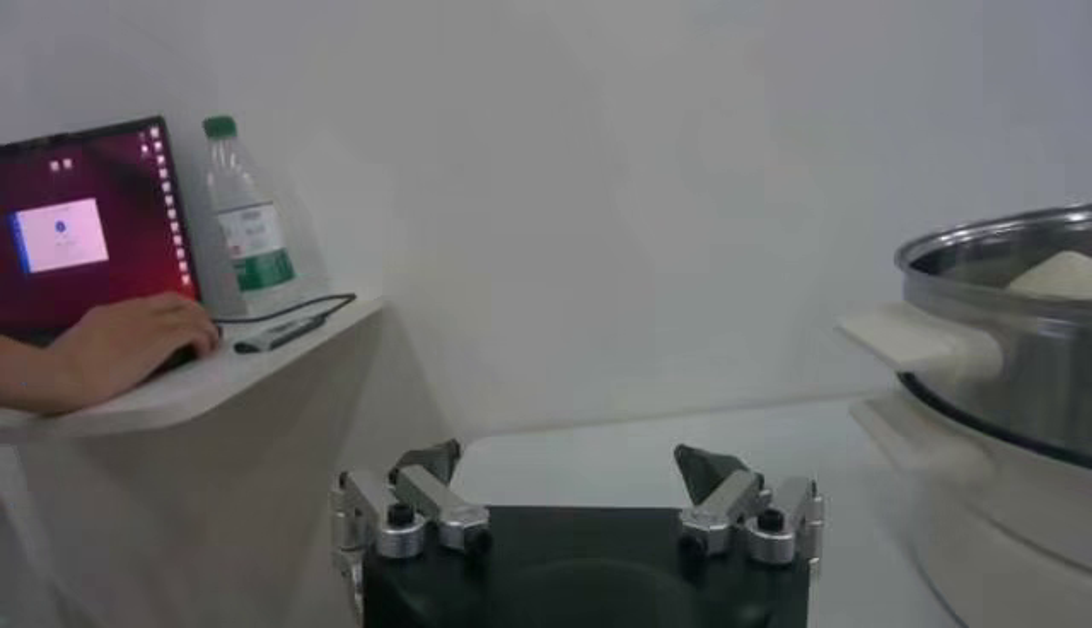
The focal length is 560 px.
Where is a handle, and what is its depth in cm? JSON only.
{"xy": [918, 343], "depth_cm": 28.9}
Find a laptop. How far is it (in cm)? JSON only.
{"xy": [92, 226], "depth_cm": 72.9}
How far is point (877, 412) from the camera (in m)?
0.354
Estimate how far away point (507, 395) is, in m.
0.729
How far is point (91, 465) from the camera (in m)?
0.892
